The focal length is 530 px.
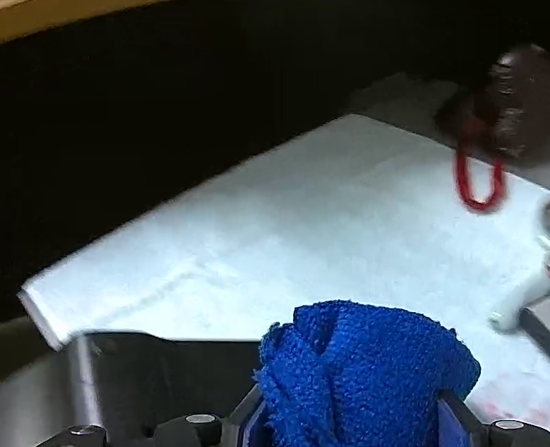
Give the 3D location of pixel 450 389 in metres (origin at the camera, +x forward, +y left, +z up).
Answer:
(0.128, -0.046, -0.044)

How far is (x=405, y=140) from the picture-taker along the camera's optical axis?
0.449 meters

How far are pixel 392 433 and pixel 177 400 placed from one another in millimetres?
97

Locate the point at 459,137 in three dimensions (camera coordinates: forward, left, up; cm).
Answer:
(40.6, -14.8, 7.2)

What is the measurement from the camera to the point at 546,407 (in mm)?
209

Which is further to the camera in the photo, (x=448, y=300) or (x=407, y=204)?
(x=407, y=204)

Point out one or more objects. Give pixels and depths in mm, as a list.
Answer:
- blue towel [353, 416]: 118 mm

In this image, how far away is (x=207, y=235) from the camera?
315mm

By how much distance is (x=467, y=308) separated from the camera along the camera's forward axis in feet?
0.889

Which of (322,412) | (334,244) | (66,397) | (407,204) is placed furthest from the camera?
(407,204)

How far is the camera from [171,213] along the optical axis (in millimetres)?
334

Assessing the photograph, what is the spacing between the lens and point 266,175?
1.240ft

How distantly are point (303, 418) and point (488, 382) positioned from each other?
0.485 feet

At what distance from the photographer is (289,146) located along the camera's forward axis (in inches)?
16.59

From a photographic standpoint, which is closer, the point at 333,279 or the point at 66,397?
the point at 66,397

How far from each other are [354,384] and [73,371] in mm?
115

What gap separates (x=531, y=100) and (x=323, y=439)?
0.361 metres

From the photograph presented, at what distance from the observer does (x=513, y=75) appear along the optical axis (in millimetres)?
395
